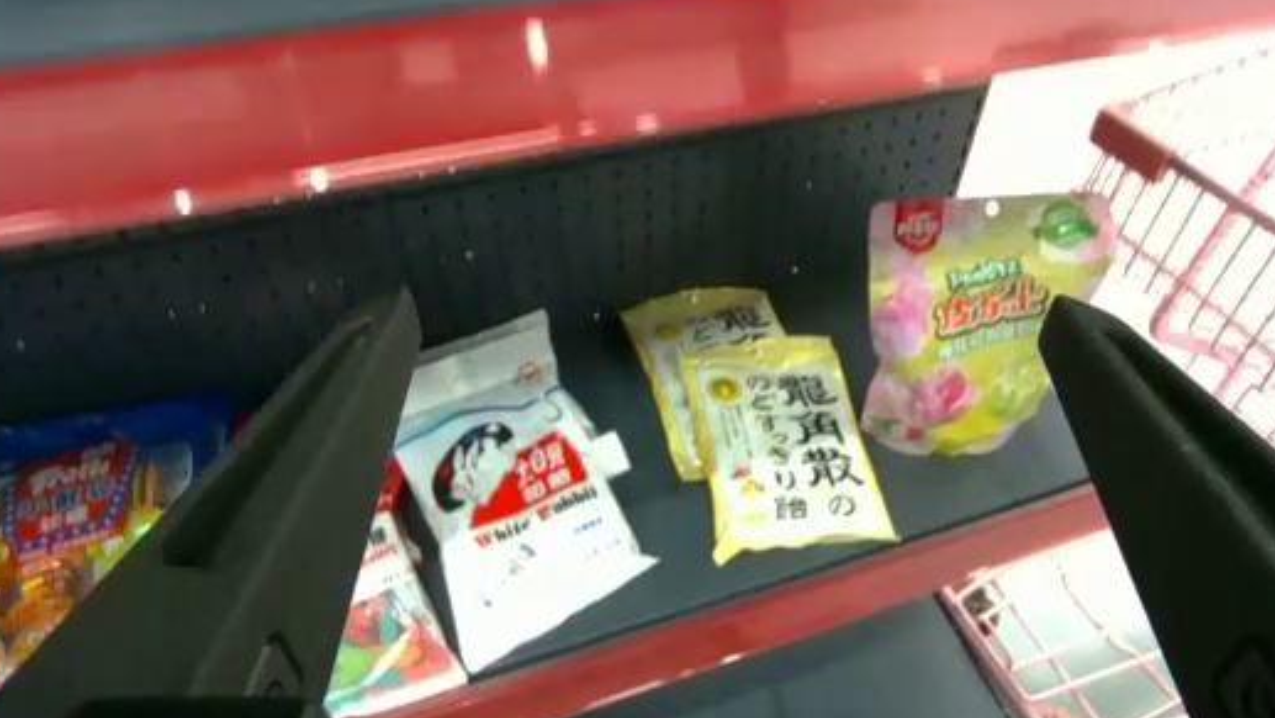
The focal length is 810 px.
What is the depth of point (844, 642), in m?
0.938
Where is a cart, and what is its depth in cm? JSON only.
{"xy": [1263, 215], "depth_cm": 50.8}
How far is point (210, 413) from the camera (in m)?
0.622
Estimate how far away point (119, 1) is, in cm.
20.9
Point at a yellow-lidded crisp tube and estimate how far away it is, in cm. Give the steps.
Pixel: (792, 482)
Endpoints: (702, 461), (858, 434)
Size in the image = √((858 - 702)² + (461 - 434)²) = 158 px
True size ≈ 12.3 cm
Depth = focal length · true size / size in the image = 810 · 12.3 / 158 = 63.1 cm
